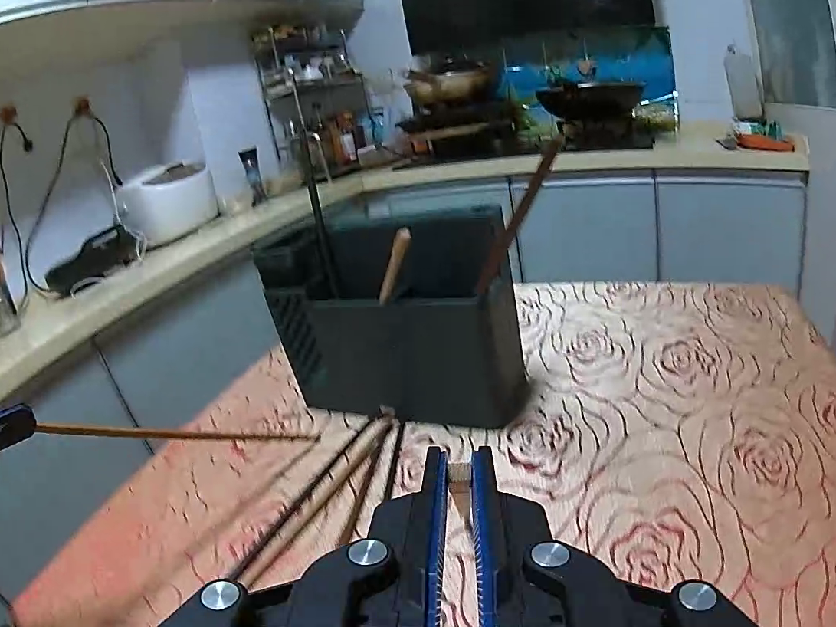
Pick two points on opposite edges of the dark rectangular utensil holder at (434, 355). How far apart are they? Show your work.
Actual span ≈ 16.7 cm
Opposite edges: (378, 221), (402, 418)
Apparent span = √((402 - 378)² + (418 - 221)²) = 198 px
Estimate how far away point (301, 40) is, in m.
1.346
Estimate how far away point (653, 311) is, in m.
0.507
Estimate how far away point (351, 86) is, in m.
1.621
